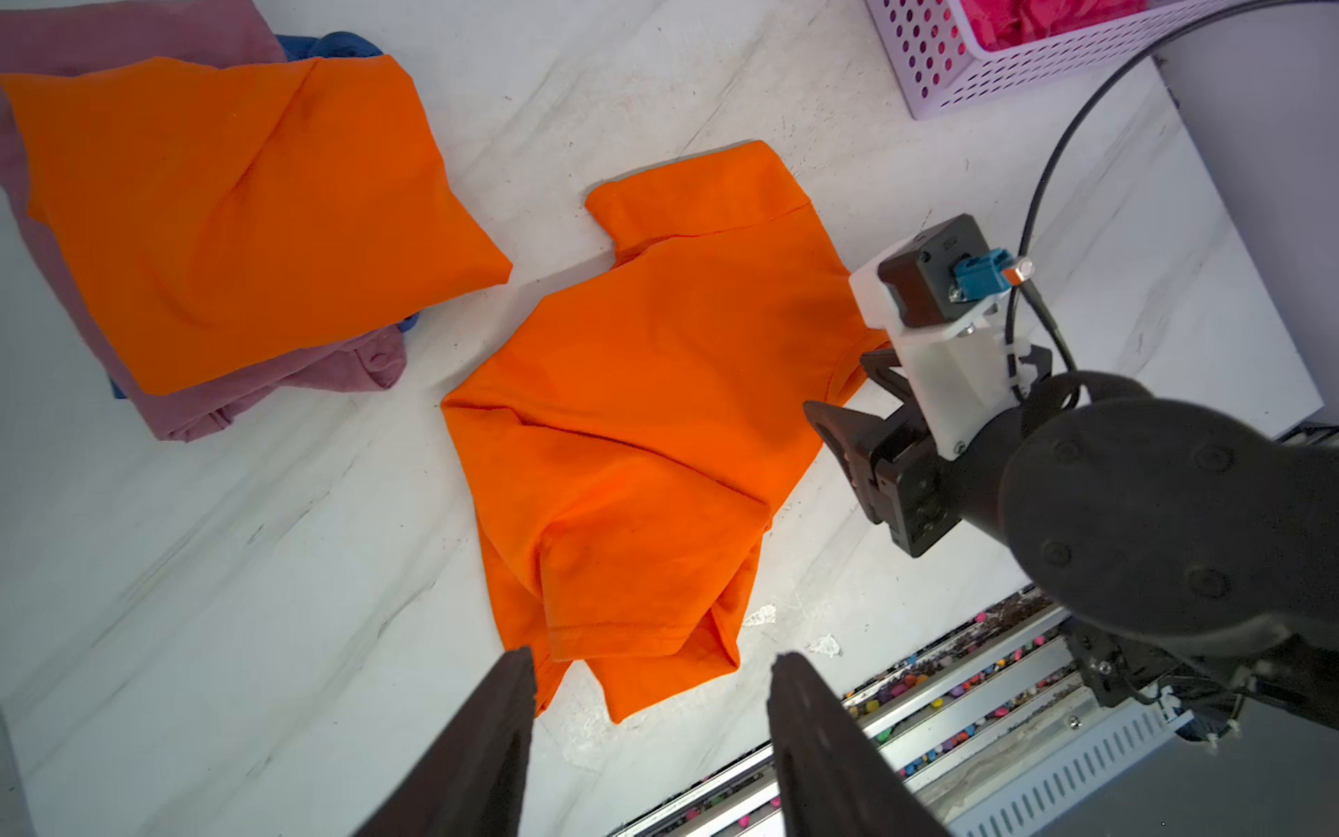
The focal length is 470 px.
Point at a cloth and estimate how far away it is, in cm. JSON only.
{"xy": [634, 437], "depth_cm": 34.8}
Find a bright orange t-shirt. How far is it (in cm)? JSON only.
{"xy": [253, 213], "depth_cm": 27.2}
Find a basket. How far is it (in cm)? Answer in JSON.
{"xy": [950, 74], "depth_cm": 39.7}
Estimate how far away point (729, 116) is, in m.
0.42
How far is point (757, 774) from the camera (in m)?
0.36
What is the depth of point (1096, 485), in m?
0.13
